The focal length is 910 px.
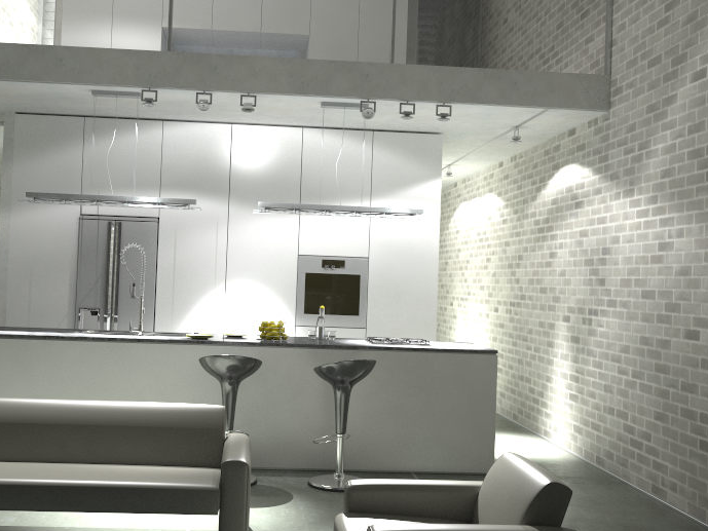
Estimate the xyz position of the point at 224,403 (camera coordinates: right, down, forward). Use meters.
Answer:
(-0.93, 0.99, 6.53)

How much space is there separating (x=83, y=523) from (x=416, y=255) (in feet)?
15.4

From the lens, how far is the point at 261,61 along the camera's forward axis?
24.4 feet

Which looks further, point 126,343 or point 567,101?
point 567,101

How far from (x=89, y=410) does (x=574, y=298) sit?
4.80m

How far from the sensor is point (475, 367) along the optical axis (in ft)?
23.6

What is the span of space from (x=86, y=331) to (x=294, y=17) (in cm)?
529

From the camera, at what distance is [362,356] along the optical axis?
280 inches

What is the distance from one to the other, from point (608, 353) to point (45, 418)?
457 cm

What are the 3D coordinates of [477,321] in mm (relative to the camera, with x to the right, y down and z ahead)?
(1596, 732, 11934)

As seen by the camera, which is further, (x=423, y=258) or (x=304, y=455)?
(x=423, y=258)

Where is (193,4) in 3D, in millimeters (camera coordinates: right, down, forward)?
(-1952, -3179, 10978)

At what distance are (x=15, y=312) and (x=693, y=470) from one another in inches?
240

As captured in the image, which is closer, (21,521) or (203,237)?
(21,521)

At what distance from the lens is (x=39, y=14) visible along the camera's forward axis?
38.1 ft

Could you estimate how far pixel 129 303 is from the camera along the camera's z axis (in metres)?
8.73

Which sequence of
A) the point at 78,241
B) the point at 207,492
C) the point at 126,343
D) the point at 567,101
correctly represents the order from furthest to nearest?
1. the point at 78,241
2. the point at 567,101
3. the point at 126,343
4. the point at 207,492

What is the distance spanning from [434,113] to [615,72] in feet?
5.08

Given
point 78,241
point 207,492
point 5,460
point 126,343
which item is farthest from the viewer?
point 78,241

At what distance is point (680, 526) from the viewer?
5.92 meters

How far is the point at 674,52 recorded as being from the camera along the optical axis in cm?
662

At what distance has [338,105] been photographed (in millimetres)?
7762

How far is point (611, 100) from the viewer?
7.73 meters
